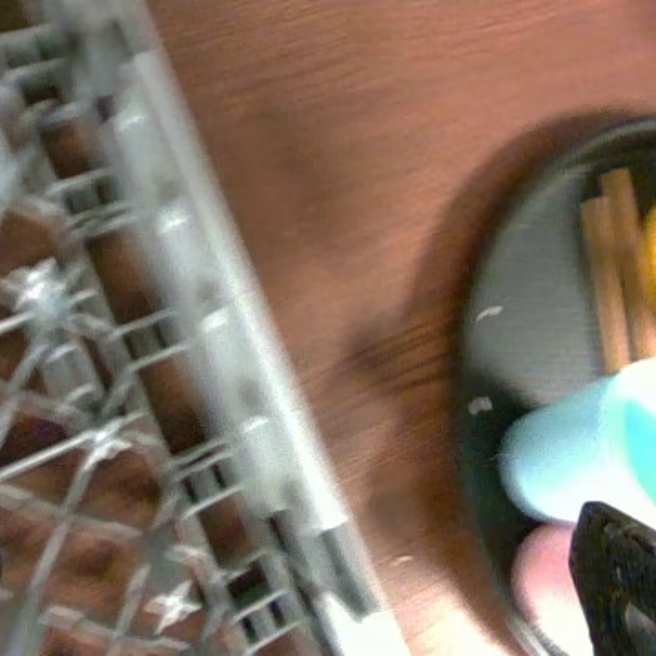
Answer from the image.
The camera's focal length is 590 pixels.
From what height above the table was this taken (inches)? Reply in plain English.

It's 11.1 inches up.

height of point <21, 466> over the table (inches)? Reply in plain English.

Its height is 0.6 inches.

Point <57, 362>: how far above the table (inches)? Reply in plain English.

Its height is 0.7 inches.

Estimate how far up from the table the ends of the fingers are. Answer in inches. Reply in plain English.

The tips are 7.4 inches up.

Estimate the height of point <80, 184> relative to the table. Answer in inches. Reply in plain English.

It's 0.7 inches up.

